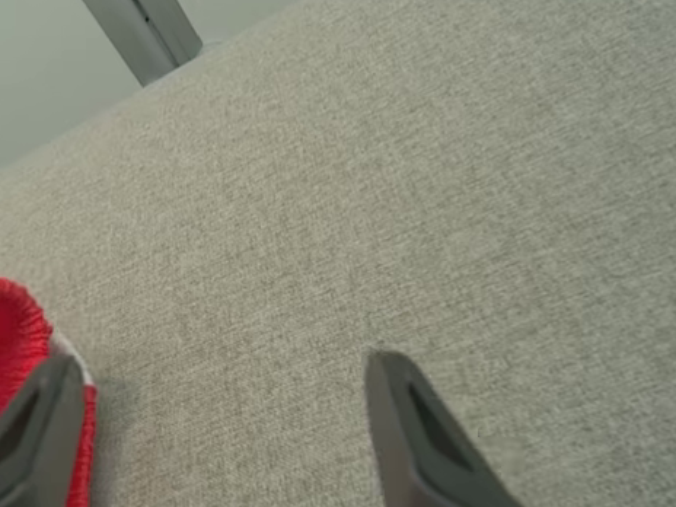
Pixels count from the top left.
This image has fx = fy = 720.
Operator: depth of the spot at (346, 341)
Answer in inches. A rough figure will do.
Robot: 7 in
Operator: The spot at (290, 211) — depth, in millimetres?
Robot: 231 mm
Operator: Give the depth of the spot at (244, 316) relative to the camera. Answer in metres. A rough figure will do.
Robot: 0.21 m
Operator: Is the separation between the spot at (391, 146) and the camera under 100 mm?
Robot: no
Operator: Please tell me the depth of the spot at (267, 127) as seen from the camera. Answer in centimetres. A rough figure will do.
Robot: 27 cm
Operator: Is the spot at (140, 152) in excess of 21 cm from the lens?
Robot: yes
